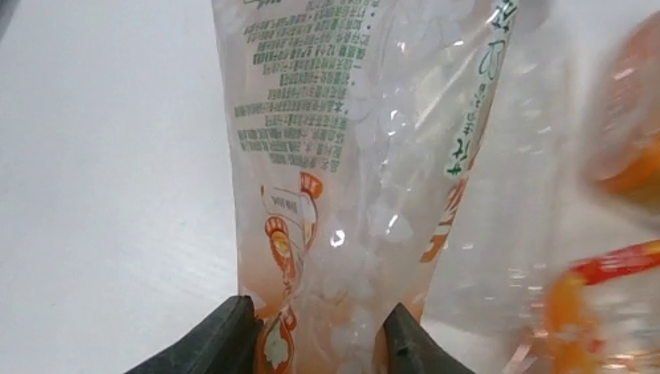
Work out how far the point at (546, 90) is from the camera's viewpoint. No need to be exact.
About 0.36 meters
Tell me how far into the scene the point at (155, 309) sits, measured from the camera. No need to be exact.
About 0.32 meters
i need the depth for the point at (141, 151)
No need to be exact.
About 0.34 meters
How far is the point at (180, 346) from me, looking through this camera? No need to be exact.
About 0.11 meters
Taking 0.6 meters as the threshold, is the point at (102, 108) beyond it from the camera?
No
